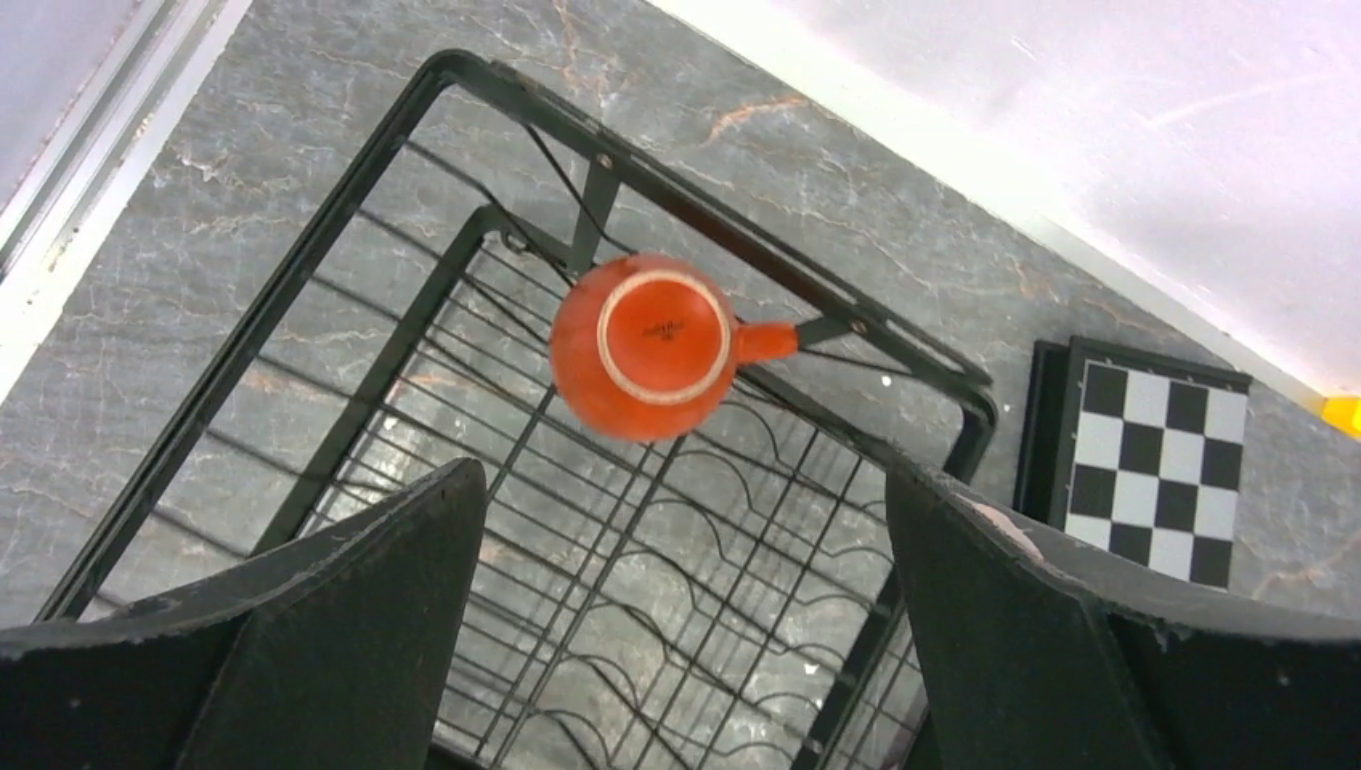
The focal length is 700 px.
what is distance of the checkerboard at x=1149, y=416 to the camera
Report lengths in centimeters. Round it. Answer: 49
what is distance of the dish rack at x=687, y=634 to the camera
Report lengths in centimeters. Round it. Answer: 43
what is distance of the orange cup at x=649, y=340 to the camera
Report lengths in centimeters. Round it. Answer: 20
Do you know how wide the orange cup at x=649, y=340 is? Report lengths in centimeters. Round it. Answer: 6
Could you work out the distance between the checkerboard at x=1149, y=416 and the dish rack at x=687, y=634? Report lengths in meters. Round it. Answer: 0.36
